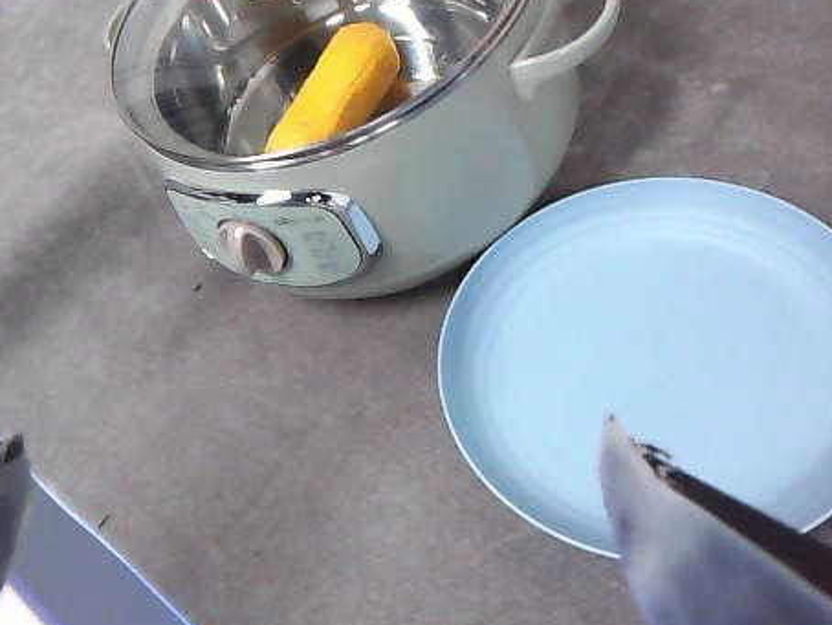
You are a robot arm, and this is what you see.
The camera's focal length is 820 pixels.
end effector lateral offset to the plate near (677, 349) (centimetres; count left as positive) = -17.2
remaining fingertip advance to the plate near (677, 349) (centimetres) = 25.0
